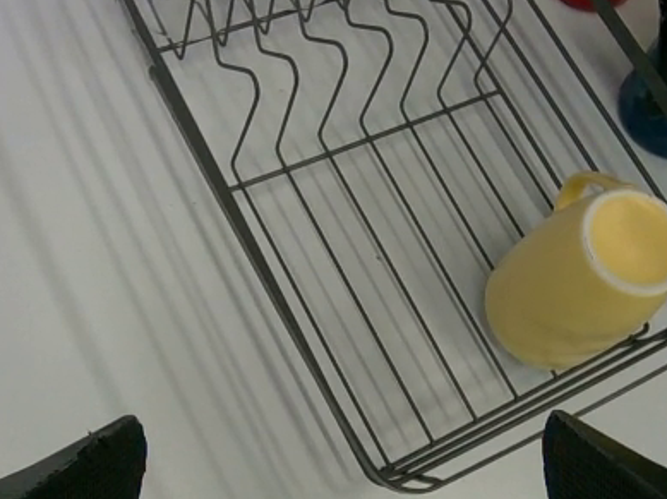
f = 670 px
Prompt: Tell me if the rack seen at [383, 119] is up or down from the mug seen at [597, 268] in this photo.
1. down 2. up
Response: 2

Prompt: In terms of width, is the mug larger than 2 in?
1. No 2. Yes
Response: 2

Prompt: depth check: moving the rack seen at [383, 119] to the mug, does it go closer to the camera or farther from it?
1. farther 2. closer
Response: 2

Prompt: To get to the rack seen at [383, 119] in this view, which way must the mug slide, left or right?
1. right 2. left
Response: 2

